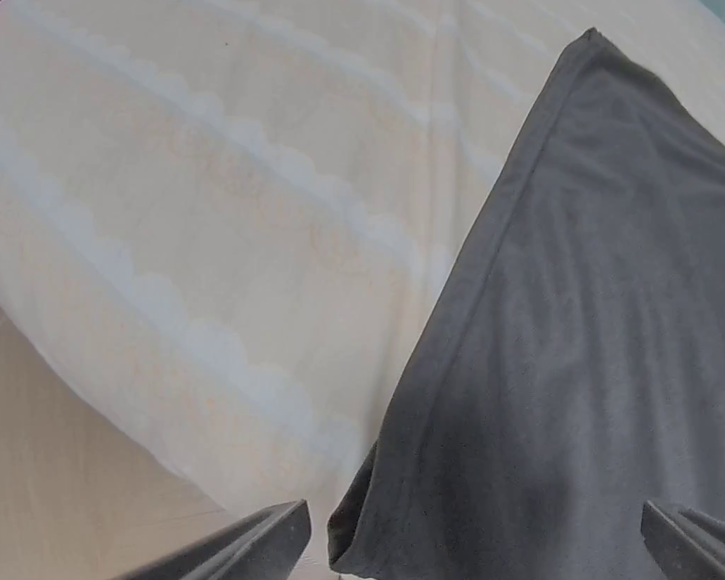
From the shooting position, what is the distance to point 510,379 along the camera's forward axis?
0.13 metres

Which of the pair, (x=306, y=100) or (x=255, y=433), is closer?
(x=255, y=433)

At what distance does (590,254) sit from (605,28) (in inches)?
12.69

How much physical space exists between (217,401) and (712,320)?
0.820 ft

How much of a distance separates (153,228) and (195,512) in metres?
0.51

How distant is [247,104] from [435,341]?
0.14 metres

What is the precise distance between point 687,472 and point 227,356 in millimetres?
203

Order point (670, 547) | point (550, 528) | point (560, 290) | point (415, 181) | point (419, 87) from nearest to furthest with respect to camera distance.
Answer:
1. point (670, 547)
2. point (550, 528)
3. point (560, 290)
4. point (415, 181)
5. point (419, 87)

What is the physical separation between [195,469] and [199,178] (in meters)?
0.12

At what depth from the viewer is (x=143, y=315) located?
13.5 cm

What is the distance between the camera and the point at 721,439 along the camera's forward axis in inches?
4.61

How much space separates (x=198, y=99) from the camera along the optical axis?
17.3cm

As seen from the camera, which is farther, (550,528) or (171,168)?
(171,168)

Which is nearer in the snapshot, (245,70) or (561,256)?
(561,256)

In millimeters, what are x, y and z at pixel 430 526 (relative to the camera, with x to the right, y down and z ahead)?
(20, 83, 111)

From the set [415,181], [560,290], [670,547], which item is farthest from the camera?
[415,181]

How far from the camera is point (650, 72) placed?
0.763ft

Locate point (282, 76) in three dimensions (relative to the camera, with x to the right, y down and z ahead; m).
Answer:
(-0.046, -0.110, 0.185)

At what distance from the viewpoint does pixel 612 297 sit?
147 mm

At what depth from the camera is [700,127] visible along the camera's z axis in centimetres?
23.4

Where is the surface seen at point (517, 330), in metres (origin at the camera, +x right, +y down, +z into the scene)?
(0.061, 0.016, 0.137)

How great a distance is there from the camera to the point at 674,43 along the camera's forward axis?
12.97 inches

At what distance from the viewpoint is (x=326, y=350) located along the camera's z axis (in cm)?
13.3
